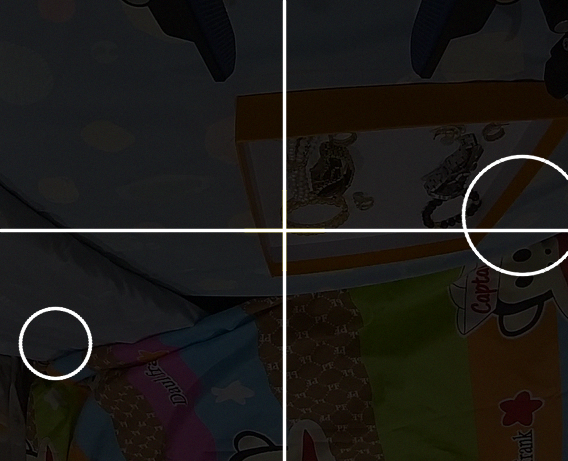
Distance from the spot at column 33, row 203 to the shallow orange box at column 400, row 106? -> Best guess: 29.3 cm.
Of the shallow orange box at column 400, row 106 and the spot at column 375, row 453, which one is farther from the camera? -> The spot at column 375, row 453, by depth.
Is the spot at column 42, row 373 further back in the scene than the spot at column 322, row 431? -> yep
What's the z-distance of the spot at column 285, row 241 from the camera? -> It's roughly 36.9 cm from the lens.
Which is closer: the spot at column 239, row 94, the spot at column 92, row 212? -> The spot at column 239, row 94, by the look of it.
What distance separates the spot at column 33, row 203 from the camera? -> 28.1 cm.
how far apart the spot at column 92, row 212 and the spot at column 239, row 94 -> About 18.1 cm, straight-line.
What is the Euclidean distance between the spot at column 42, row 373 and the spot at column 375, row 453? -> The distance is about 79.0 cm.
